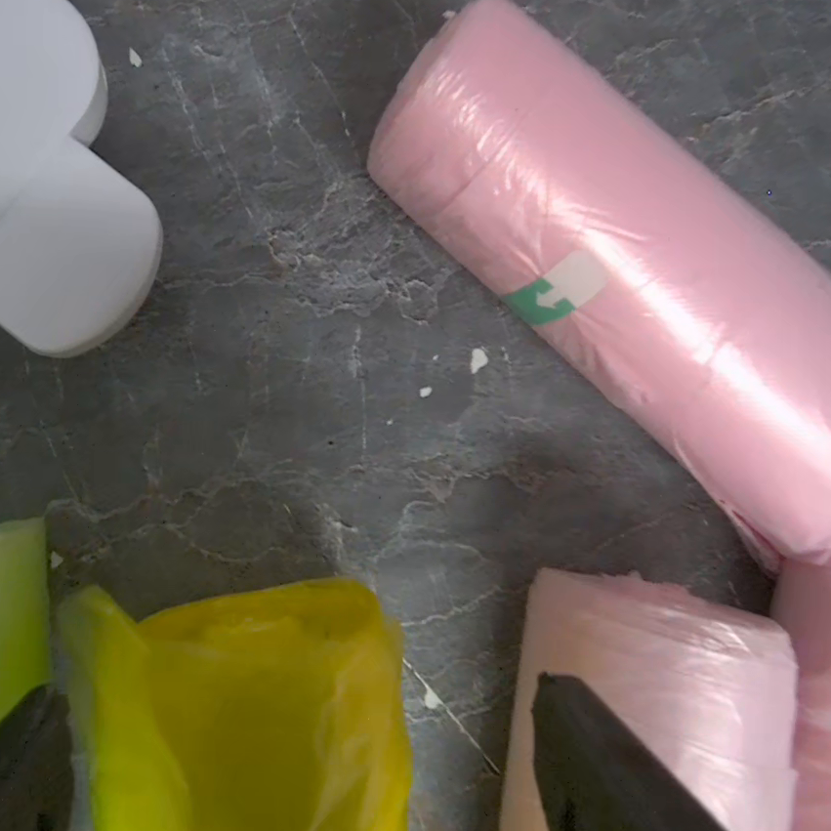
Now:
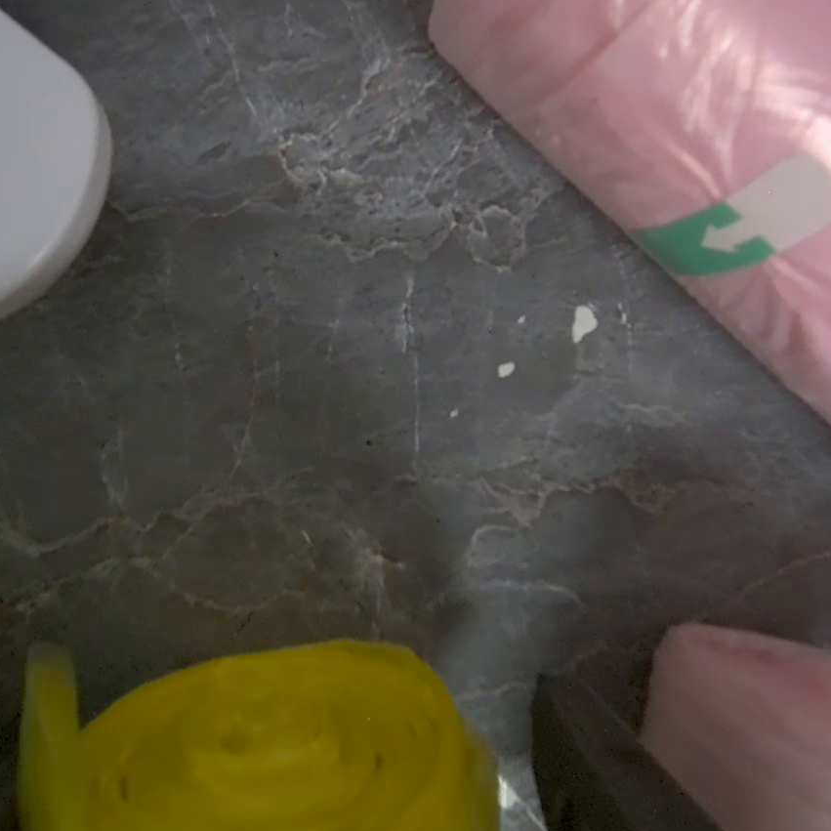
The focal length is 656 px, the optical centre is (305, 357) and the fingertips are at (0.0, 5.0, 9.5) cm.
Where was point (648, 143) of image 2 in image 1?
[495, 242]
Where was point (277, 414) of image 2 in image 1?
[267, 422]
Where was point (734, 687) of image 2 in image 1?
[567, 589]
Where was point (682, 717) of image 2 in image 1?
[540, 616]
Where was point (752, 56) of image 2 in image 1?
[545, 195]
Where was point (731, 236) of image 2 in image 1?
[550, 298]
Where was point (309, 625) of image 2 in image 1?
[289, 572]
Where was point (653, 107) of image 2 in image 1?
[495, 222]
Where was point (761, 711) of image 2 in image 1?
[580, 599]
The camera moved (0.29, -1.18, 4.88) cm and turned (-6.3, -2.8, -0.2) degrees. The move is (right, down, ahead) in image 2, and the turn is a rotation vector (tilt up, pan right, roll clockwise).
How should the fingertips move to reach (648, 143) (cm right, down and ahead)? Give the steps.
In image 1: (495, 242)
Lens distortion: small
With the camera's turn undone = (495, 242) rotated by (6.3, 2.8, 0.2) degrees = (536, 164)
Parallax in x = 536 - 648 = -112 px
Pixels from centre = 536 - 305 = 231 px
Depth = (focal length * move right - pixels from centre * move ahead) / parallax = (656 * 0.29 - 231 * 4.88) / (-112) = (190.24 - 1127.28) / (-112) = -937.04 / (-112) = 8.4 cm
Right of the camera = (x - centre x) * depth / focal length = (648 - 305) * 8.4 / 656 = 4.4 cm
Down from the camera = (y - centre y) * depth / focal length = (143 - 357) * 8.4 / 656 = -2.7 cm
From the fingertips = (right, down, depth) - fingertips = (4.4, -2.7, 8.4) - (0.0, 5.0, 9.5) = (4.4, -7.7, -1.1) cm
Between the fingers? no
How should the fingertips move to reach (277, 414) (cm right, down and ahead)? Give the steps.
In image 1: (267, 422)
Lens distortion: small
With the camera's turn undone = (267, 422) rotated by (6.3, 2.8, 0.2) degrees = (299, 350)
Parallax in y = 350 - 414 = -64 px
Pixels from centre = 350 - 357 = -7 px
Depth = (focal length * move down - pixels from centre * move ahead) / parallax = (656 * (-1.18) - (-7) * 4.88) / (-64) = (-774.08 - (-34.16)) / (-64) = -739.92 / (-64) = 11.6 cm
Right of the camera = (x - centre x) * depth / focal length = (277 - 305) * 11.6 / 656 = -0.5 cm
Down from the camera = (y - centre y) * depth / focal length = (414 - 357) * 11.6 / 656 = 1.0 cm
From the fingertips = (right, down, depth) - fingertips = (-0.5, 1.0, 11.6) - (0.0, 5.0, 9.5) = (-0.5, -4.0, 2.1) cm
Between the fingers? no
